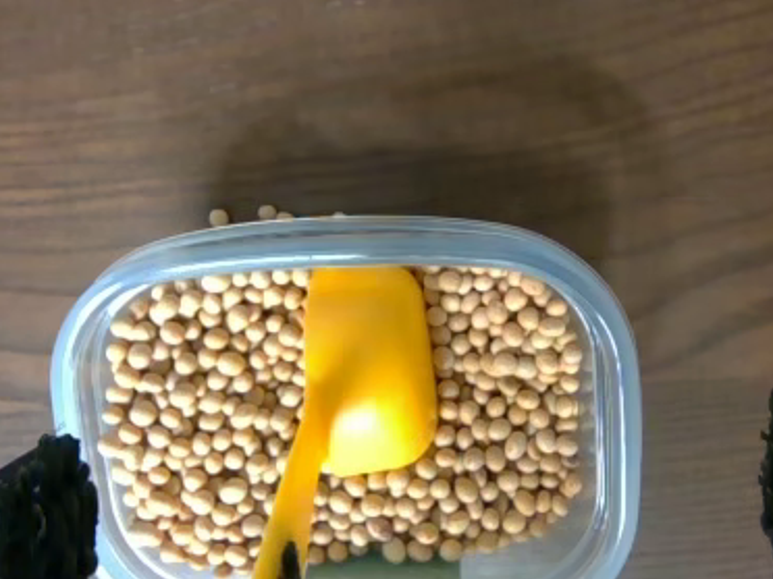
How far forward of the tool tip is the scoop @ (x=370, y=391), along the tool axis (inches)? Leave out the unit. 2.9
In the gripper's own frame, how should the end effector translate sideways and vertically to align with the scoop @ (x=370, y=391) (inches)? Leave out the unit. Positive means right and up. (-0.4, -1.6)
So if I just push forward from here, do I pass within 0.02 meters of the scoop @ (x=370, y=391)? No
